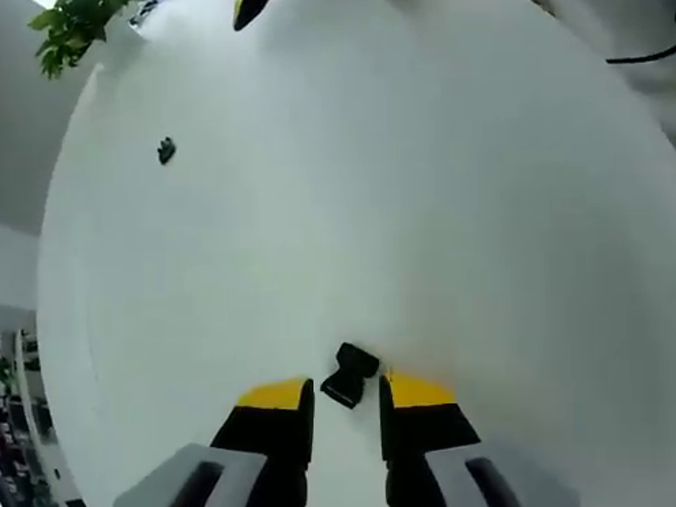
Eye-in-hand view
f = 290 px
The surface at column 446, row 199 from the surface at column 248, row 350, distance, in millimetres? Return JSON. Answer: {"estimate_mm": 135}
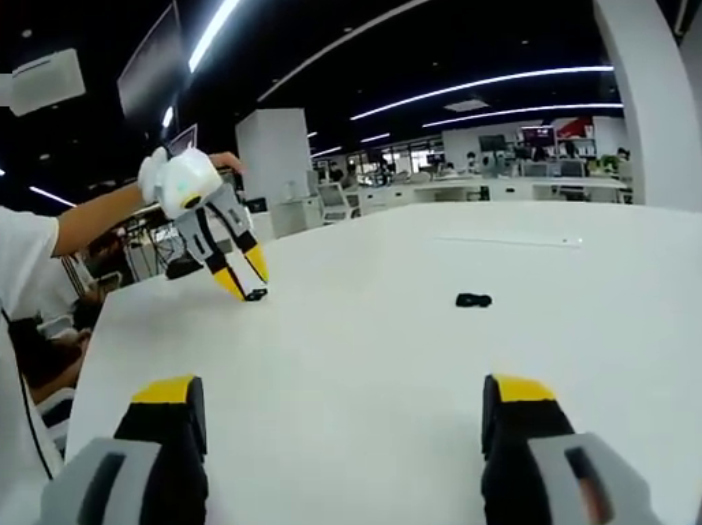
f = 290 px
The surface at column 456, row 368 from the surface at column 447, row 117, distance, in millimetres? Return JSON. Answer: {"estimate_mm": 5562}
